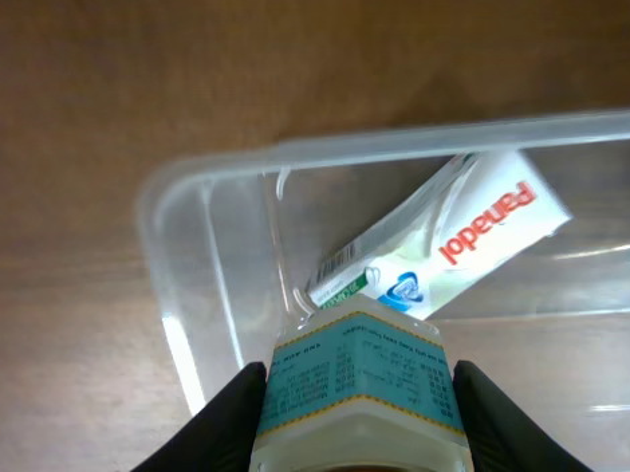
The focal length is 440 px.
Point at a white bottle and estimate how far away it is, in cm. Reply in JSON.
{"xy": [359, 404], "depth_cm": 7.1}
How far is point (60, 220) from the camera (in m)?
0.251
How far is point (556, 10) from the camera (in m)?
0.199
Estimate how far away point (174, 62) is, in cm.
21.8
